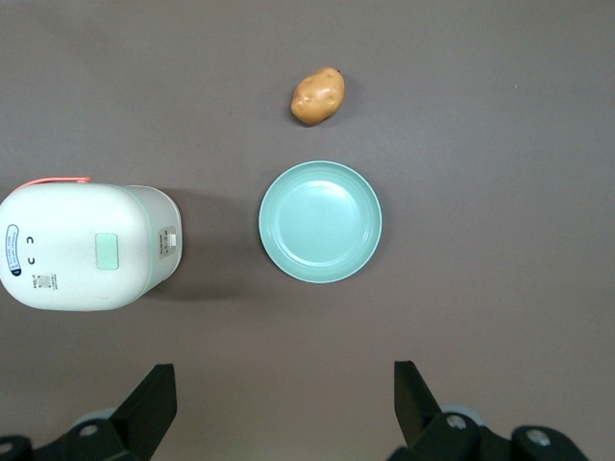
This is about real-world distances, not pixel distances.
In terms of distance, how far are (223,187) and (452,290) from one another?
42.4cm

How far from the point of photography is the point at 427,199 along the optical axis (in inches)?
24.18

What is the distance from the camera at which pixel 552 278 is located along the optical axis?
628mm

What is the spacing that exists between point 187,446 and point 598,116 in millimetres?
903

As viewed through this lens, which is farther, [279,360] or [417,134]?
[279,360]

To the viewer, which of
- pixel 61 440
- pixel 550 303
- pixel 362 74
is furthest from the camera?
pixel 550 303

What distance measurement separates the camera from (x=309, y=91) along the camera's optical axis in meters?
0.545

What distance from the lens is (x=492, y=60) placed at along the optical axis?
589 millimetres

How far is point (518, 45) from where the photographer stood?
23.10 inches

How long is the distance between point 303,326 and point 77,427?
56.0cm

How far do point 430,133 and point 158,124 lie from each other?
17.51 inches

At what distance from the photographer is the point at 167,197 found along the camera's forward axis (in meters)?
0.584

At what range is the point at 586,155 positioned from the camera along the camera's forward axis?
60.5cm

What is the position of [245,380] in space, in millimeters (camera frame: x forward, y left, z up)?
(651, 117, -264)

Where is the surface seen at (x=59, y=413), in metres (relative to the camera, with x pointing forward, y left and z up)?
(0.660, 0.455, -0.329)

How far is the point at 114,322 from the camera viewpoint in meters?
0.641

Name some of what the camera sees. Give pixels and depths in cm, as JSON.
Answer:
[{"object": "potato", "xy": [318, 95], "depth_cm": 54.4}, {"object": "cooker", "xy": [84, 247], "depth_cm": 44.1}]

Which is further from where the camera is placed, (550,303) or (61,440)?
(550,303)
